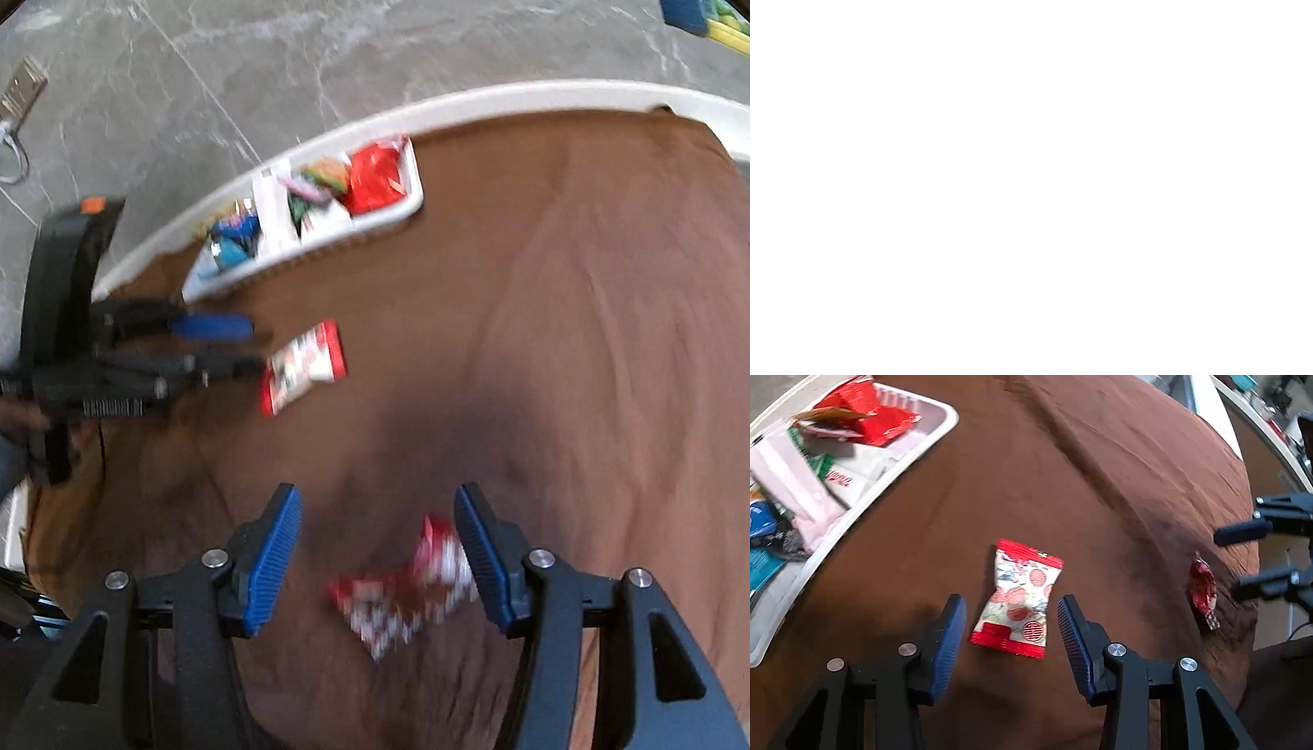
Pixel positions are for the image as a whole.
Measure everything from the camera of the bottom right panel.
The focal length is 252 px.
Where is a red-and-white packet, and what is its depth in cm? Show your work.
Position in the image: (1017, 599)
Endpoints: (1006, 653), (1032, 547)
Size in the image = √((1032 − 1006)² + (653 − 547)²) = 109 px
Physical size ≈ 7.8 cm
Distance from the camera = focal length × physical size ÷ size in the image = 252 × 7.8 ÷ 109 = 18.0 cm
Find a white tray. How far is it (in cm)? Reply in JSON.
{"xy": [922, 450], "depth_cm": 19.9}
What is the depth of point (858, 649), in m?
0.14
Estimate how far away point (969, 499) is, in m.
0.21
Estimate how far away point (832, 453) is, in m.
0.18
